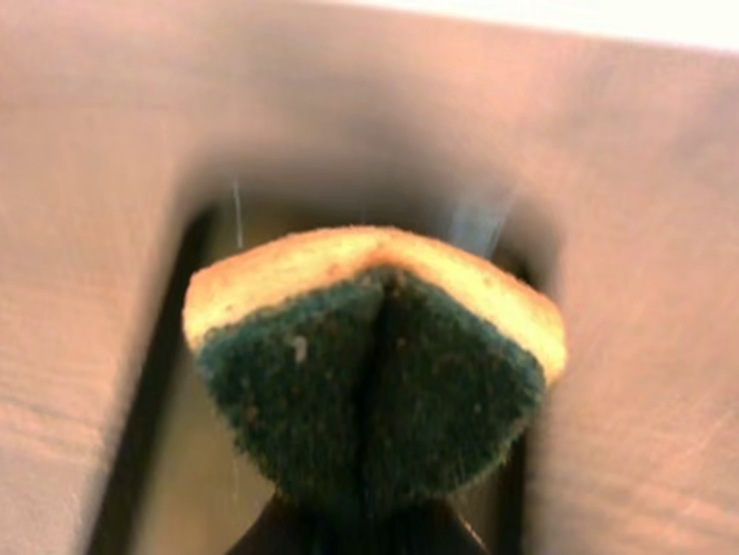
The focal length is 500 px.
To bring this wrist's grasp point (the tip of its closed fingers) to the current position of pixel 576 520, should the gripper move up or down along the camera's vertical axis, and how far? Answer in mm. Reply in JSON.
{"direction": "down", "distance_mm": 90}

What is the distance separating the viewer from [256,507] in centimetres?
25.0

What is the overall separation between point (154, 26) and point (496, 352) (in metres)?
0.387

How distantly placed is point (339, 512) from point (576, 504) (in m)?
0.238

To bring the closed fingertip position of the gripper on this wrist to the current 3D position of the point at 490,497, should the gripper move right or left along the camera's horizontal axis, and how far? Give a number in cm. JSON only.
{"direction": "right", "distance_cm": 6.5}

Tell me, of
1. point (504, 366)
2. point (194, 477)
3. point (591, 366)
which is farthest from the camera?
point (591, 366)

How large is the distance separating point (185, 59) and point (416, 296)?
347mm

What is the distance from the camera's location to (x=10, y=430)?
0.857 feet

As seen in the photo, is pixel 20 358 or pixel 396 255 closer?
pixel 396 255

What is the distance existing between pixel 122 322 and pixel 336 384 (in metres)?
0.256

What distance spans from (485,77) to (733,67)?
7.04 inches

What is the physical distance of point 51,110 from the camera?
1.085 ft

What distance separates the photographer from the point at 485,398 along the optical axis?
0.218ft

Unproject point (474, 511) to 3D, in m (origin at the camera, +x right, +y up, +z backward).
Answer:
(0.054, -0.119, -0.255)

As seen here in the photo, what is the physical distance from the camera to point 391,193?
316 millimetres

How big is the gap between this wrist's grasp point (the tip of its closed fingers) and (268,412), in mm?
36

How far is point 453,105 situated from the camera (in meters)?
0.339

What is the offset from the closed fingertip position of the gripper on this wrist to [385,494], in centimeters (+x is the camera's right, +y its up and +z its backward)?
(0.5, 0.5, 2.9)

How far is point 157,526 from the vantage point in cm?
24.5

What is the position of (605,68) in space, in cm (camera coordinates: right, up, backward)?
(16.6, 14.7, -35.4)

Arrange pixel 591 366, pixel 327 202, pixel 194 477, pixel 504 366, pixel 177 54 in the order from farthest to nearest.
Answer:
pixel 177 54, pixel 327 202, pixel 591 366, pixel 194 477, pixel 504 366

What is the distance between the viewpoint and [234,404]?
0.064m

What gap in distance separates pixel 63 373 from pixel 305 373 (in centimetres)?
26.6

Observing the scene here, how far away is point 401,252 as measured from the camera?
7.0 centimetres

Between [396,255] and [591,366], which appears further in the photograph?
[591,366]

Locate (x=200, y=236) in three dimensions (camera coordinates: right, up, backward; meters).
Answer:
(-0.103, 0.025, -0.302)

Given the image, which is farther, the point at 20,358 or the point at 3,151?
the point at 3,151
